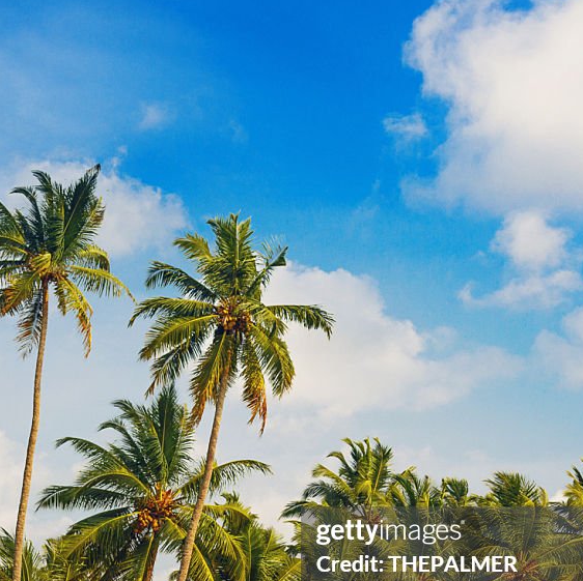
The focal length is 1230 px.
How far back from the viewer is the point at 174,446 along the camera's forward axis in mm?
40722

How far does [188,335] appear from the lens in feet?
134

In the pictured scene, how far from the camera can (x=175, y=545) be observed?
1577 inches

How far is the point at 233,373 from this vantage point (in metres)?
41.6

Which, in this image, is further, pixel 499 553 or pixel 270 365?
pixel 499 553

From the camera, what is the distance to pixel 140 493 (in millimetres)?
39793

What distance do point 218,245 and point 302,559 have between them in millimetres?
15842

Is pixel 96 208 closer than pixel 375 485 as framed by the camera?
Yes

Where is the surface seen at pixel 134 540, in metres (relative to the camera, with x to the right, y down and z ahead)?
(-5.19, 8.27, 39.92)

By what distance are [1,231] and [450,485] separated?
1208 inches

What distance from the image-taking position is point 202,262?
138 feet

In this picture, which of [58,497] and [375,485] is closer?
[58,497]

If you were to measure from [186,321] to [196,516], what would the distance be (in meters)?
6.48

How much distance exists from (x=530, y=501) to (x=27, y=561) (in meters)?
30.3

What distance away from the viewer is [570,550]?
2306 inches

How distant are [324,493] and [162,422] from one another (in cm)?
1619

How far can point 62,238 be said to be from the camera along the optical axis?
38.2 metres

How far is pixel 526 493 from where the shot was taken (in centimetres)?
6161

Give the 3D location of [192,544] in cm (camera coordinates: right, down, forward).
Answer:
(-313, 806, 3840)

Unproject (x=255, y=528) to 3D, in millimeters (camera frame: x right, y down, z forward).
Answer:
(-1309, 8807, 44867)

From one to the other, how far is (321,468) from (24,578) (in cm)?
2099
